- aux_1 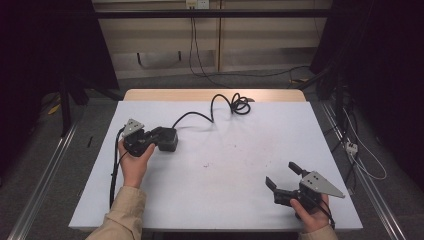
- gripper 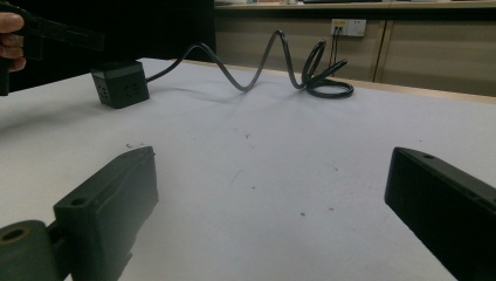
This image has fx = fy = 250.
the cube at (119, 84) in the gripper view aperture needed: 7.2 cm
